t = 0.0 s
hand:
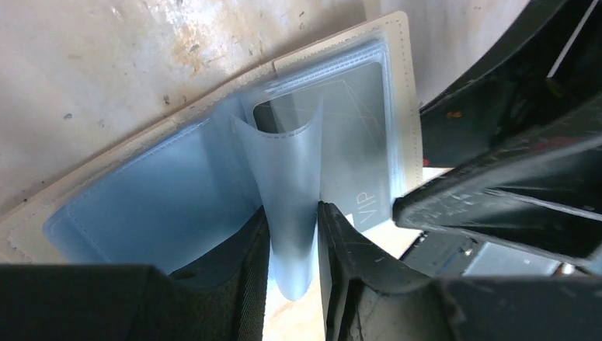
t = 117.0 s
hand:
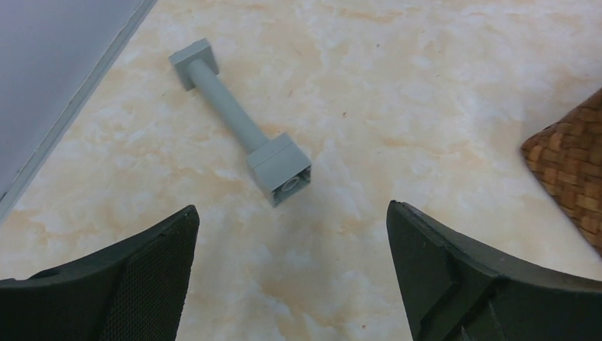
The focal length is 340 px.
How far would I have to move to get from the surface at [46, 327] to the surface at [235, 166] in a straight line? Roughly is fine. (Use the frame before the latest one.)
About 10 centimeters.
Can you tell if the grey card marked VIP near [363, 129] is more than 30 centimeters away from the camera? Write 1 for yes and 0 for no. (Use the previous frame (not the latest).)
0
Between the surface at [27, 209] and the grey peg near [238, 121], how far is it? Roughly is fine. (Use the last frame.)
About 16 centimeters.
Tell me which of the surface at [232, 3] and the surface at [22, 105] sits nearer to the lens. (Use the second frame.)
The surface at [22, 105].
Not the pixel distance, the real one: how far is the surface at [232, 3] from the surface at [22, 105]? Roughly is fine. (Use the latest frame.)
About 20 centimeters.
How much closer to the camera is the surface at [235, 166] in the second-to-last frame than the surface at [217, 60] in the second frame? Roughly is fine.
16 centimeters.
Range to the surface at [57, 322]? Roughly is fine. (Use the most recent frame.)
About 6 centimeters.
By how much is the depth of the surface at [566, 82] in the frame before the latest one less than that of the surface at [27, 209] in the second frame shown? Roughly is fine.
9 centimeters.
